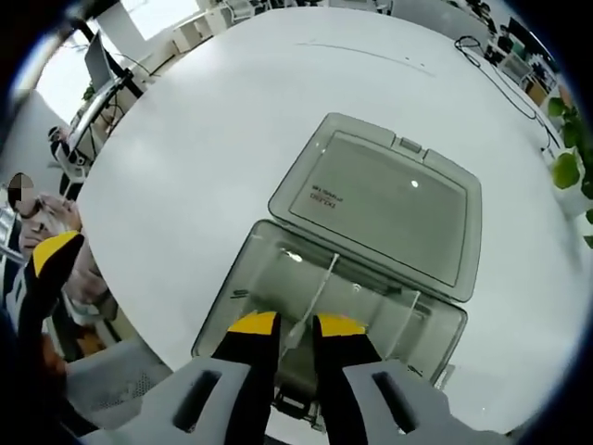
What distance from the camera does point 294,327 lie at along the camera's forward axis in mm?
141

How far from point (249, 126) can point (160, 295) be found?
0.221m

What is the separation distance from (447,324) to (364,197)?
139 mm

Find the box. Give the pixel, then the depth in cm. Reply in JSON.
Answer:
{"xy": [277, 270], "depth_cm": 15.6}

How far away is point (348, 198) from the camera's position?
13.6 centimetres

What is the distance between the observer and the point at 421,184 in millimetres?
132

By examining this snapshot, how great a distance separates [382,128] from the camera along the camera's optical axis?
0.148 m

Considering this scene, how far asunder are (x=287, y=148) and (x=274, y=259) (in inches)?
4.40

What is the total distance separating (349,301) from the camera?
0.463 feet

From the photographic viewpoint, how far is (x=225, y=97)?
24.1 centimetres

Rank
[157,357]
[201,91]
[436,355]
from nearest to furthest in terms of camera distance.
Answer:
[436,355] < [157,357] < [201,91]

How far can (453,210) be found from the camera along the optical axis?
121 mm

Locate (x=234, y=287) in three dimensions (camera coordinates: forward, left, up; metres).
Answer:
(0.123, 0.042, -0.041)

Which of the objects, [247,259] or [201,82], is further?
[201,82]

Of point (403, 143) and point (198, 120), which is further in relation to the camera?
point (198, 120)

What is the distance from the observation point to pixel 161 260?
0.584 feet

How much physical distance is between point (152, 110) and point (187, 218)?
346 mm

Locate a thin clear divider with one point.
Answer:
(317, 292)

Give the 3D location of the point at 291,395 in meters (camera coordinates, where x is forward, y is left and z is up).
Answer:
(0.122, 0.005, -0.145)
